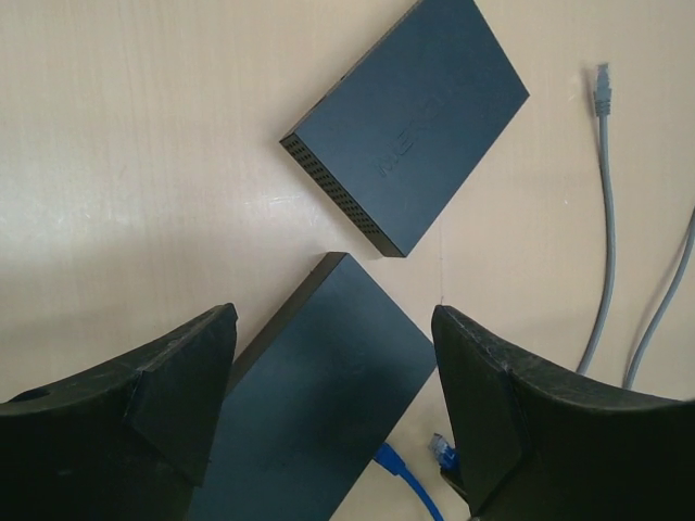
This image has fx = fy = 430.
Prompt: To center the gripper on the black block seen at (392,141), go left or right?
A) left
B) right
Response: B

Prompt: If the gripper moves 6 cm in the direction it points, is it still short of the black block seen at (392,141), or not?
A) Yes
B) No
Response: A

